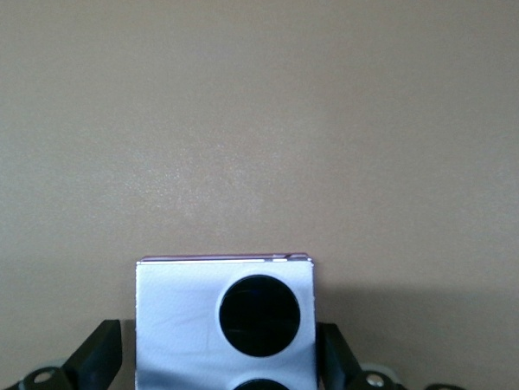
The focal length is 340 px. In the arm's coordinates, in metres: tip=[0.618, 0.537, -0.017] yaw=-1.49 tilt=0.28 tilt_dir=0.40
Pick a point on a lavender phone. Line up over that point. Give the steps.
Lavender phone: at (186, 337)
Where the gripper would land: (222, 330)
Offset right in the image ≈ -0.010 m
Offset up in the image ≈ 0.003 m
Image right, in the arm's axes = (cos(yaw), sin(yaw)) = (cos(-1.49), sin(-1.49)) = (0.081, -0.997)
Image up, in the arm's axes = (-sin(yaw), cos(yaw)) = (0.997, 0.081)
Move = offset right × image right + offset up × image up = -0.010 × (0.081, -0.997) + 0.003 × (0.997, 0.081) = (0.002, 0.010) m
Goal = tip + move = (0.618, 0.537) + (0.002, 0.010) = (0.620, 0.547) m
Length of the move = √(0.002² + 0.010²) = 0.010 m
Lined up to begin with (within 0.02 m)? 0.010 < 0.02, so yes
